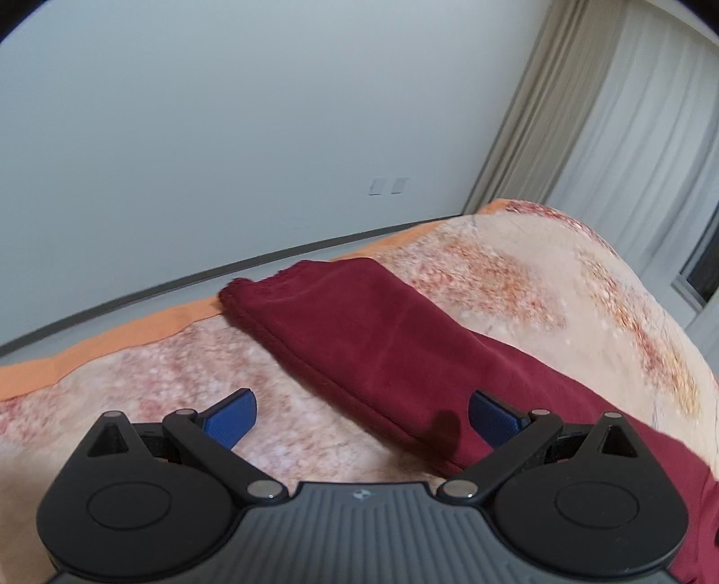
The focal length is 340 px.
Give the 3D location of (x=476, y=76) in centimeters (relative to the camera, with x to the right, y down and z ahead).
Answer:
(64.0, -130.5, 144.5)

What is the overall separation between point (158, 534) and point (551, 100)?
2.616 meters

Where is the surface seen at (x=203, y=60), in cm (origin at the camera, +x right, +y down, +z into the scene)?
(-42.1, -66.4, 62.5)

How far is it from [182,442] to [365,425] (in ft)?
0.323

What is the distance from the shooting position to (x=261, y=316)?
0.187 m

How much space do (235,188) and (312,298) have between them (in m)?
0.973

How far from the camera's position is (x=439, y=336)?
199 millimetres

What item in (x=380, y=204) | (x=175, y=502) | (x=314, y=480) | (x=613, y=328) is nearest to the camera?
(x=175, y=502)

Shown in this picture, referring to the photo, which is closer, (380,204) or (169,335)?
(169,335)

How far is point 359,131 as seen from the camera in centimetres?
122.5

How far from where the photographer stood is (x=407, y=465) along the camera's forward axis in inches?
5.70

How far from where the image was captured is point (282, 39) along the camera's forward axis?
0.732 metres

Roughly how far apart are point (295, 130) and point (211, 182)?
13.48 inches

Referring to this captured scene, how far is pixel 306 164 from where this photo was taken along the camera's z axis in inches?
45.70

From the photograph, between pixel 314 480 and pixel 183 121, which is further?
pixel 183 121

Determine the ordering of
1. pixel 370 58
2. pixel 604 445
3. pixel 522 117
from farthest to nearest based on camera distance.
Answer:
pixel 522 117 > pixel 370 58 > pixel 604 445

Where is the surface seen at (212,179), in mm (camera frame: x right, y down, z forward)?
(-470, -413, 922)

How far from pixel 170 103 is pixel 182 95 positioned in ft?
0.125

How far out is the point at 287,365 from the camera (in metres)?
0.170

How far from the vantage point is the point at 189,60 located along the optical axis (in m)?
0.597

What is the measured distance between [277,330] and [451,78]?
1726 millimetres

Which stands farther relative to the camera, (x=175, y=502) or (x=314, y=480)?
(x=314, y=480)

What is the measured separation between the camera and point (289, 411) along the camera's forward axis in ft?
0.490
